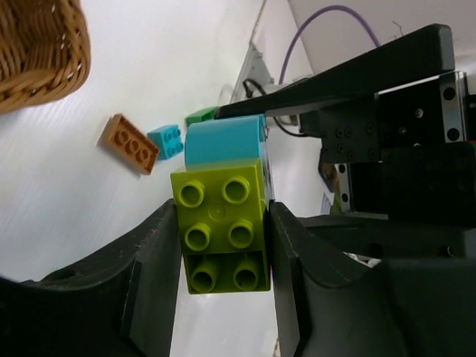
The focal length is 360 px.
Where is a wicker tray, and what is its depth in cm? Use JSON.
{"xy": [19, 54], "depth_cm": 25.1}
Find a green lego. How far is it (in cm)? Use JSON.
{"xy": [218, 197], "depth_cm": 12.9}
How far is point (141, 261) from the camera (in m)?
0.08
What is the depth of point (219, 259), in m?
0.14
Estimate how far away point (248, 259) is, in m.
0.13
